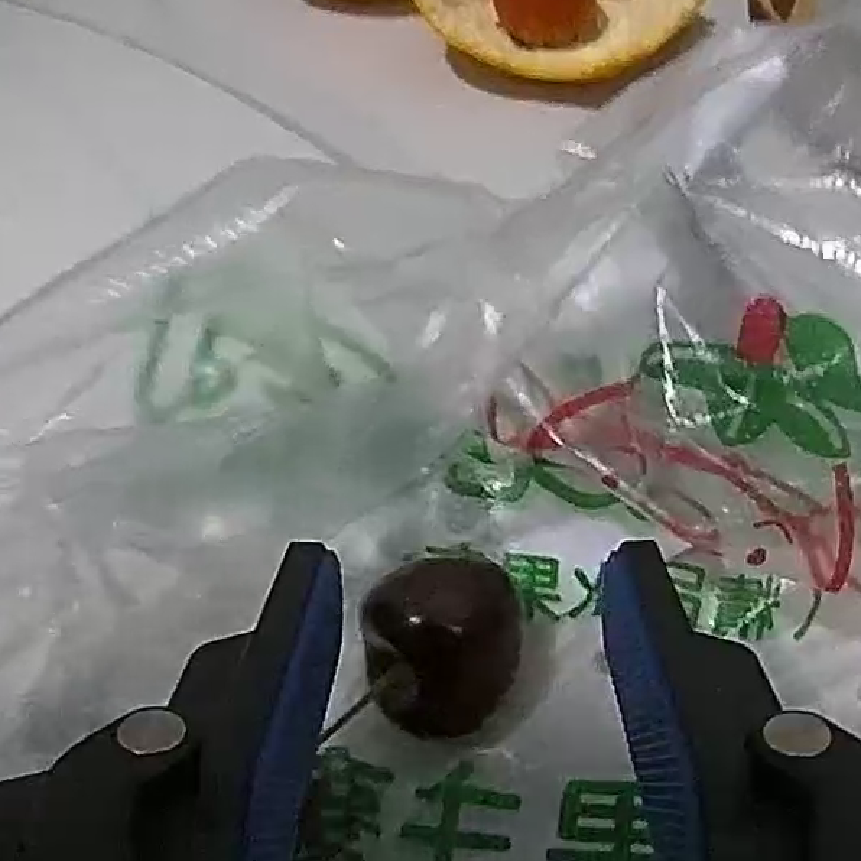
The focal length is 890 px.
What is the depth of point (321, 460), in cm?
12.6
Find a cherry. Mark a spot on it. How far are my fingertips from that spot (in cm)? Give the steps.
Where the fingertips would meet: pixel (477, 576), depth ≈ 12.9 cm
Cherry: pixel (442, 646), depth ≈ 12.1 cm
Ahead = object depth − fingertip depth = 12.1 − 12.9 = -0.8 cm
Right of the fingertips ≈ -0.5 cm
Down from the fingertips ≈ 0.8 cm
Straight-line distance = √(ahead² + right² + down²) = √((-0.8)² + (-0.5)² + 0.8²) = 1.2 cm
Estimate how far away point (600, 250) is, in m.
0.120
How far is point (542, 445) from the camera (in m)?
0.133
